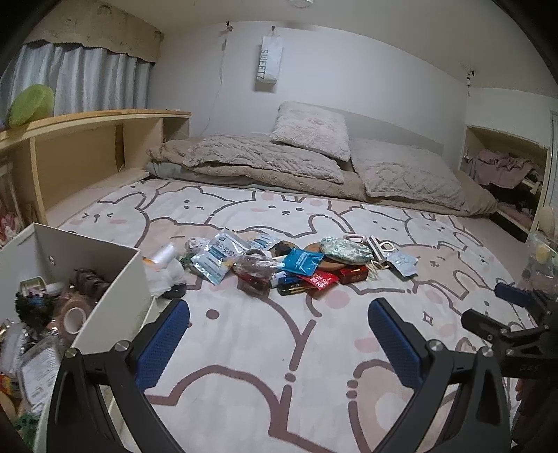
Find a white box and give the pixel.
115,289
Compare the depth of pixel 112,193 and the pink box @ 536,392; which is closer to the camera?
I can't tell, because I don't see any pink box.
